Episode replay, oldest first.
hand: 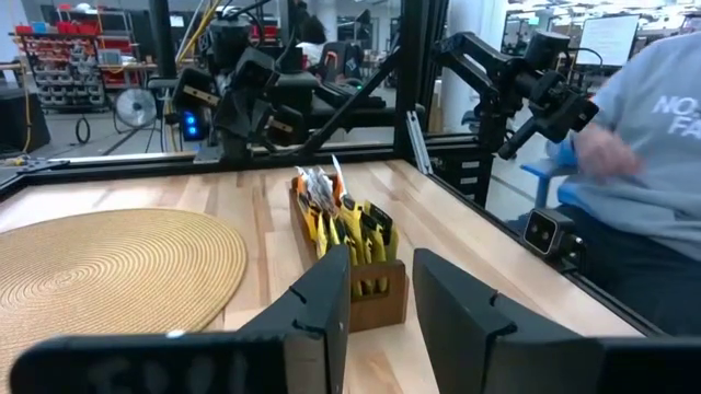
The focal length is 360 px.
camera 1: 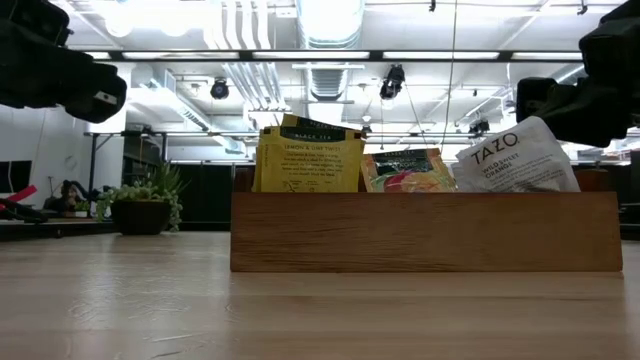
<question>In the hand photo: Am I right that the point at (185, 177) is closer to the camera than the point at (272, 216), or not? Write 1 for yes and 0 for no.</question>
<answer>0</answer>
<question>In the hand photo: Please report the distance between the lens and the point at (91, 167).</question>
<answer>Its depth is about 51.0 cm.</answer>
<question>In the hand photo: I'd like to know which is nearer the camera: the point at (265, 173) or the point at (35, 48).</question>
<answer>The point at (265, 173) is the nearer one.</answer>
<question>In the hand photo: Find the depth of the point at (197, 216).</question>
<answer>That's 40.4 cm.</answer>
